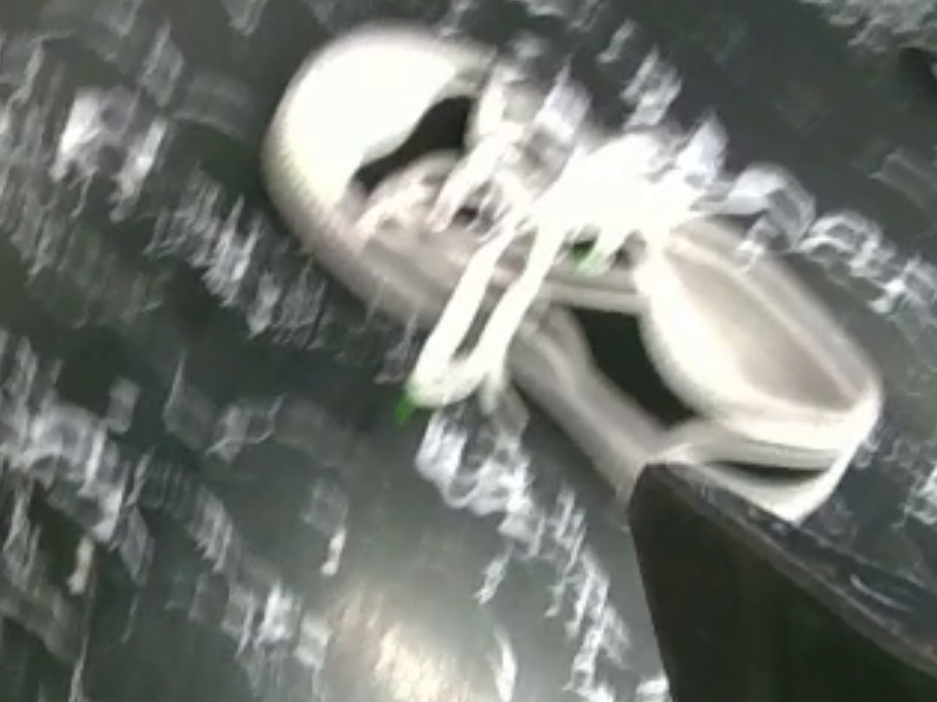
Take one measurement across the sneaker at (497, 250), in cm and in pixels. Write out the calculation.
Physical span ≈ 23.3 cm
Endpoints: (269, 134), (863, 436)
Span in pixels = √((863 - 269)² + (436 - 134)²) = 666 px
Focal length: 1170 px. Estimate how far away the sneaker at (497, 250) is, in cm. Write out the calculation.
Depth = focal length × physical span / span in pixels = 1170 × 23.3 / 666 = 40.9 cm
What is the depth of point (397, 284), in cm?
43.9
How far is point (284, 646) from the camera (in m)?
0.41
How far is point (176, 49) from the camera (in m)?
0.48
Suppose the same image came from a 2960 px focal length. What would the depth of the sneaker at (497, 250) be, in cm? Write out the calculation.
Depth = focal length × physical span / span in pixels = 2960 × 23.3 / 666 = 103.6 cm
